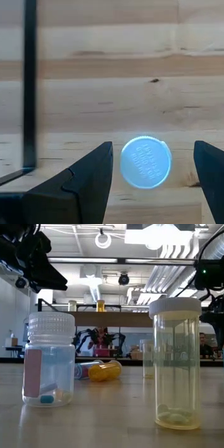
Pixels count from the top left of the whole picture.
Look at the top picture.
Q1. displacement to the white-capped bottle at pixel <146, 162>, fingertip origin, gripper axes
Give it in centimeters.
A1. left 0.6, down 0.3, back 0.8

